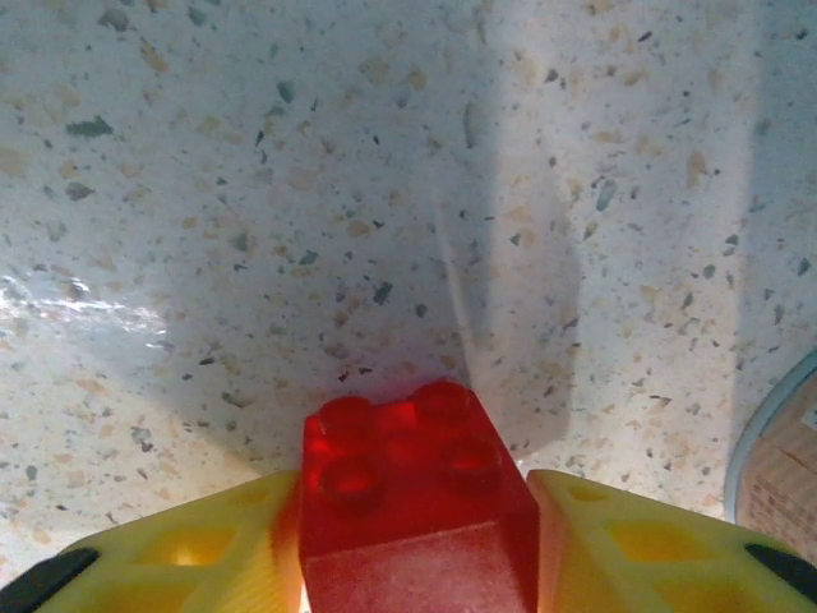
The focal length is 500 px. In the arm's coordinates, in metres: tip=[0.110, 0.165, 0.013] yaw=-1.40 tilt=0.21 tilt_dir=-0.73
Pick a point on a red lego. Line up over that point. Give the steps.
Red lego: at (421, 511)
Spot straight below the gripper: (417, 497)
Gap right in the image ≈ -0.003 m
Gap up in the image ≈ 0.013 m (measured in the arm's xy plane; from this camera angle, the point appears below the landing spot)
Image right, in the arm's axes = (cos(yaw), sin(yaw)) = (cos(-1.40), sin(-1.40)) = (0.170, -0.985)
Image up, in the arm's axes = (-sin(yaw), cos(yaw)) = (0.985, 0.170)
Move = gap right * image right + gap up * image up = -0.003 * (0.170, -0.985) + 0.013 * (0.985, 0.170) = (0.012, 0.005) m
Target = tip + move = (0.110, 0.165) + (0.012, 0.005) = (0.122, 0.170) m
Length of the move = sqrt(0.012^2 + 0.005^2) = 0.013 m
Lined up before moving (within 0.02 m)? 0.013 < 0.02, so yes
